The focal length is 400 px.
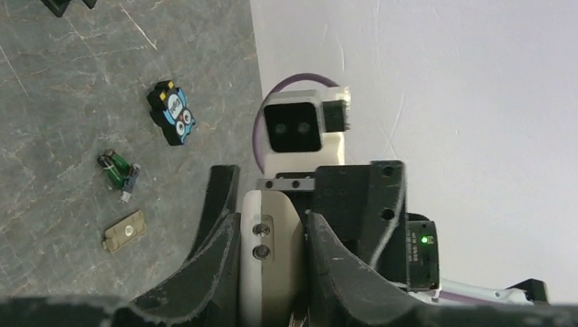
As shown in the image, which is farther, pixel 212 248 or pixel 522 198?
pixel 522 198

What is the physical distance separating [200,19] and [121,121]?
246 millimetres

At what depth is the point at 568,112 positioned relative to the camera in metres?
0.697

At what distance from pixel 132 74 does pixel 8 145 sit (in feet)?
0.548

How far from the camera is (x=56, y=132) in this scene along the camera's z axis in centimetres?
33.3

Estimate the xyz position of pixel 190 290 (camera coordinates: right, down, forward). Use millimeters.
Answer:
(-19, 25, 77)

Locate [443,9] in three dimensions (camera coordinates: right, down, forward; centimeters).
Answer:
(27.9, -27.9, 72.8)

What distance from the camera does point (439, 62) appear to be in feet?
2.441

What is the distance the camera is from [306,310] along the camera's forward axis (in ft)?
0.387

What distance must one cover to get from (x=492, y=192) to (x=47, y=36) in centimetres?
74.6

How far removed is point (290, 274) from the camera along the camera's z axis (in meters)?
0.113

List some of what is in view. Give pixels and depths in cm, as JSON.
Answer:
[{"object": "beige remote control", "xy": [270, 256], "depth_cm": 11.6}, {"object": "small beige cover plate", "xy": [124, 230], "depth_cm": 40.0}, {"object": "blue-and-black gadget", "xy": [172, 113], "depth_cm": 46.7}]

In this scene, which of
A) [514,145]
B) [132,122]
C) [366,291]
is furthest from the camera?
[514,145]

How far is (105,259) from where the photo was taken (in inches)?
14.73

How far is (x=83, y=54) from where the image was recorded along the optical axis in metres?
0.369

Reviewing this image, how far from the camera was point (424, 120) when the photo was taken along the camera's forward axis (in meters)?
0.768

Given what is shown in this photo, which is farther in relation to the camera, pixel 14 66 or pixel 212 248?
pixel 14 66

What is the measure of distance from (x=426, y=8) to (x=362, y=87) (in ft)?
0.590
